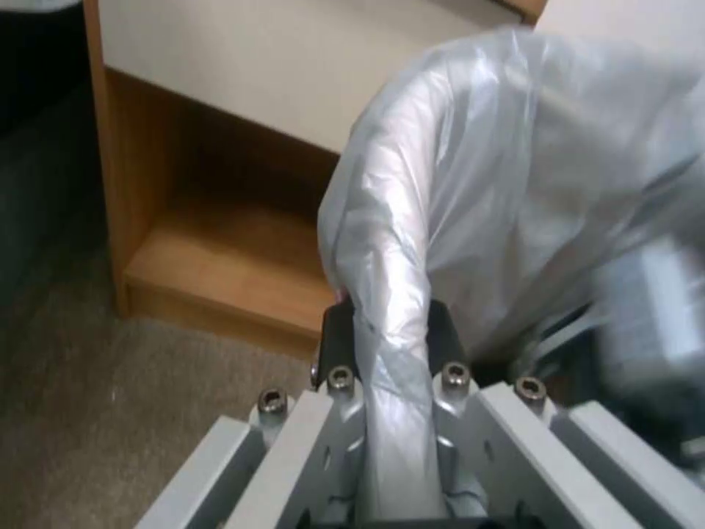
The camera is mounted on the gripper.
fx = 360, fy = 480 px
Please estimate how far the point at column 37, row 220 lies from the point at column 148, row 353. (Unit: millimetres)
208 millimeters
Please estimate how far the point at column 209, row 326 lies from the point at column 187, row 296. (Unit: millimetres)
56 millimeters
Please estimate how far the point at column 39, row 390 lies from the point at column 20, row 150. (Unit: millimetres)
221 millimeters
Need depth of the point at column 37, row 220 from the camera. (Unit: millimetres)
496 millimeters
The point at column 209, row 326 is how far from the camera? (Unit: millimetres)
547 millimeters
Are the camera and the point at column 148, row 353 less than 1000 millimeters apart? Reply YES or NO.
YES
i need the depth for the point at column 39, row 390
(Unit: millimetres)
436 millimeters
